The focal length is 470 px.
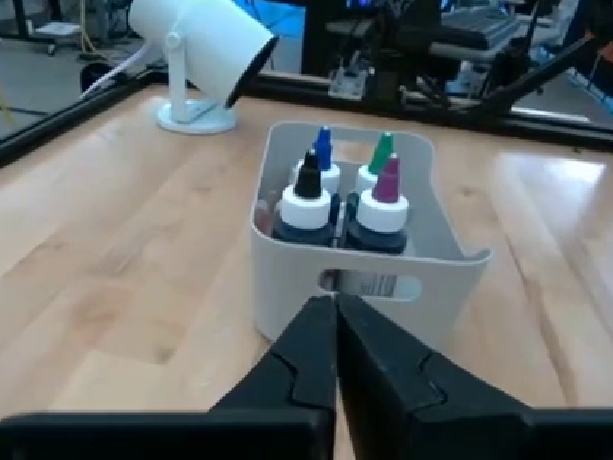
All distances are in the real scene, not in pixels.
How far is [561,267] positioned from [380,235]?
24.1 centimetres

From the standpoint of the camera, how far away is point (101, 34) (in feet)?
12.30

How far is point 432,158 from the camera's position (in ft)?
1.33

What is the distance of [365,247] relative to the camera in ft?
0.89

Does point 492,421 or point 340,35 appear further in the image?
point 340,35

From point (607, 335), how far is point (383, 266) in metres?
0.21

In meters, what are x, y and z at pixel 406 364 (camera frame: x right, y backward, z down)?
(0.015, -0.071, 0.020)

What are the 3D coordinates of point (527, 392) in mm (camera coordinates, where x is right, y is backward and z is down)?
(138, -301, 101)

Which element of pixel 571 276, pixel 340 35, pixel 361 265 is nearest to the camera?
pixel 361 265

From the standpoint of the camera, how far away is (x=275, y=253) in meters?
0.26

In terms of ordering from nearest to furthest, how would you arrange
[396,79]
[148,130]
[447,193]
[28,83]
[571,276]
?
[571,276] → [447,193] → [148,130] → [396,79] → [28,83]

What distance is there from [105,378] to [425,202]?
0.906 feet

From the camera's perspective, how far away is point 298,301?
0.27 meters

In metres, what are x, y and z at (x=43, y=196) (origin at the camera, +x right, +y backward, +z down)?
(-0.245, -0.427, -0.031)

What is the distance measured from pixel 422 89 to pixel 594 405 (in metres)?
0.56

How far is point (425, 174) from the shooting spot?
0.41 m

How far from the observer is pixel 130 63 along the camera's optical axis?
638mm

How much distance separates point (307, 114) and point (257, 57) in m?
0.16

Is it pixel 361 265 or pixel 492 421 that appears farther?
pixel 361 265

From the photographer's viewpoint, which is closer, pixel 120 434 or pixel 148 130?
pixel 120 434

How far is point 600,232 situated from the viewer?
0.49 metres

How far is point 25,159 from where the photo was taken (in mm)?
481

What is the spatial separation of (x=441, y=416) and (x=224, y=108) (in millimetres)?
635
